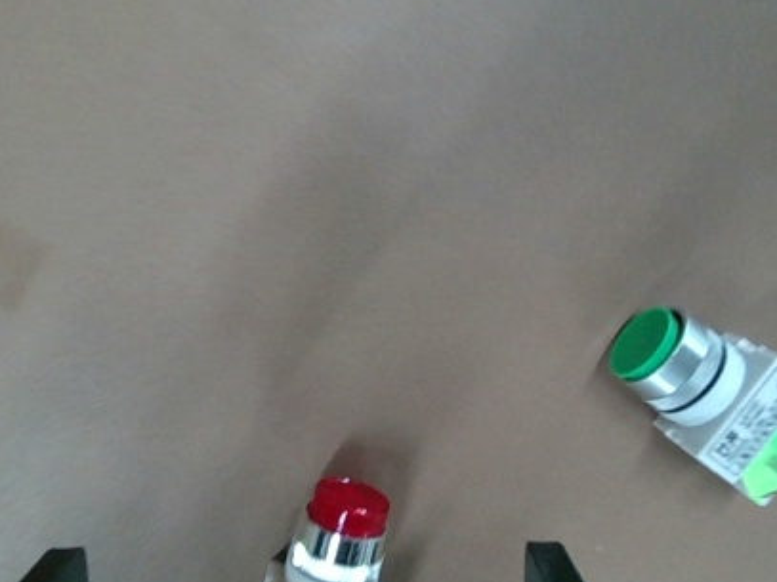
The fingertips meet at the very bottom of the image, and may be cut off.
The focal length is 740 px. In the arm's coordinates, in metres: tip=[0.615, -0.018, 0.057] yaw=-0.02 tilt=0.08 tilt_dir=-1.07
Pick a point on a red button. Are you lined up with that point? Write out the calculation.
Red button: pixel (342, 571)
Spot straight below the gripper: (315, 450)
Offset right in the picture ≈ 0.008 m
Offset up in the picture ≈ -0.026 m
Picture right, in the arm's axes = (cos(yaw), sin(yaw)) = (cos(-0.02), sin(-0.02)) = (1.000, -0.020)
Picture up, in the arm's axes = (-sin(yaw), cos(yaw)) = (0.020, 1.000)
Move = offset right * picture right + offset up * picture up = 0.008 * (1.000, -0.020) + (-0.026) * (0.020, 1.000) = (0.007, -0.026) m
New position = tip + move = (0.615, -0.018) + (0.007, -0.026) = (0.622, -0.044) m
Length of the move = sqrt(0.007^2 + (-0.026)^2) = 0.027 m
Lined up (within 0.02 m)? 0.027 >= 0.02, so no
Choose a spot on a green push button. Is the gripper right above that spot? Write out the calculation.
Green push button: pixel (716, 399)
Spot straight below the gripper: (315, 450)
Offset right in the picture ≈ 0.114 m
Offset up in the picture ≈ 0.020 m
Picture right, in the arm's axes = (cos(yaw), sin(yaw)) = (cos(-0.02), sin(-0.02)) = (1.000, -0.020)
Picture up, in the arm's axes = (-sin(yaw), cos(yaw)) = (0.020, 1.000)
Move = offset right * picture right + offset up * picture up = 0.114 * (1.000, -0.020) + 0.020 * (0.020, 1.000) = (0.114, 0.018) m
New position = tip + move = (0.615, -0.018) + (0.114, 0.018) = (0.729, 0.000) m
Length of the move = sqrt(0.114^2 + 0.018^2) = 0.115 m
Lined up (within 0.02 m)? 0.115 >= 0.02, so no
